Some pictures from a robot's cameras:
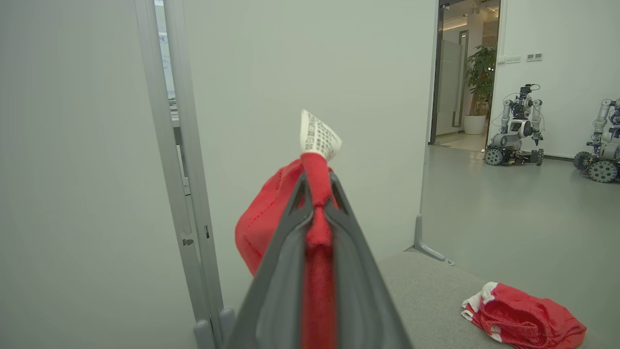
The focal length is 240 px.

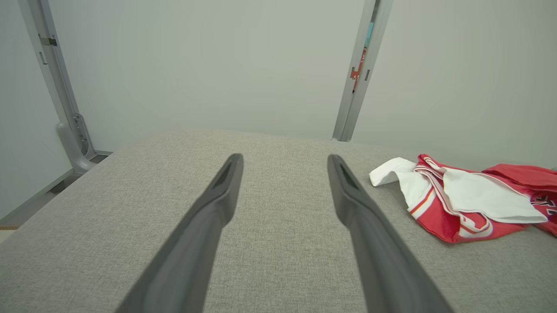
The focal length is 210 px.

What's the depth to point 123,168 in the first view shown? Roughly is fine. 47 centimetres
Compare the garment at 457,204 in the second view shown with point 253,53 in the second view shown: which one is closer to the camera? the garment at 457,204 in the second view shown
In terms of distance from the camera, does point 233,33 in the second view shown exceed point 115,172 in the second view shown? yes
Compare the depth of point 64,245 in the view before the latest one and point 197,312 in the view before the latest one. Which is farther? point 197,312 in the view before the latest one
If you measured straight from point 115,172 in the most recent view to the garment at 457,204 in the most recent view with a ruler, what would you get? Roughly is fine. 50 centimetres
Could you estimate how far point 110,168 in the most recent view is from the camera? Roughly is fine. 33 centimetres
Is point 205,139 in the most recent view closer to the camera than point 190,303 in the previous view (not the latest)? yes
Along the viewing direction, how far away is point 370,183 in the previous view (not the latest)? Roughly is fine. 89 centimetres
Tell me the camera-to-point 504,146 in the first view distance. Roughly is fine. 321 centimetres
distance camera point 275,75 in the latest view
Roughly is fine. 70 centimetres
